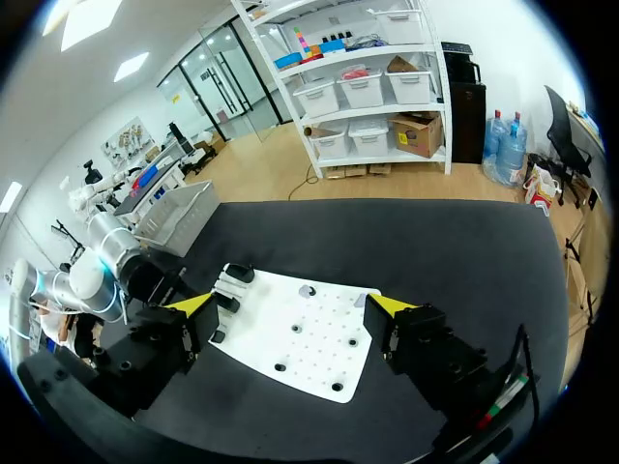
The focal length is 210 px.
- camera to point column 389, row 369 distance pls
In m, please. Round it.
= 0.18
- Is the camera more than 0.49 m away from point column 427, row 250? Write 1 for yes and 0 for no.
= 0
- I'd like to know how much farther point column 329, row 131 is than point column 397, row 317 from where the camera is. In m, please. Round it.
= 1.50
- Check whether the distance from the camera to point column 437, row 316 is below 0.12 m. Write 1 for yes and 0 for no.
= 1
- What is the distance between the camera and point column 271, row 213 (m)? Round it.
= 0.47
- Point column 399, row 348 is how far from the camera (m)? Round it.
= 0.06
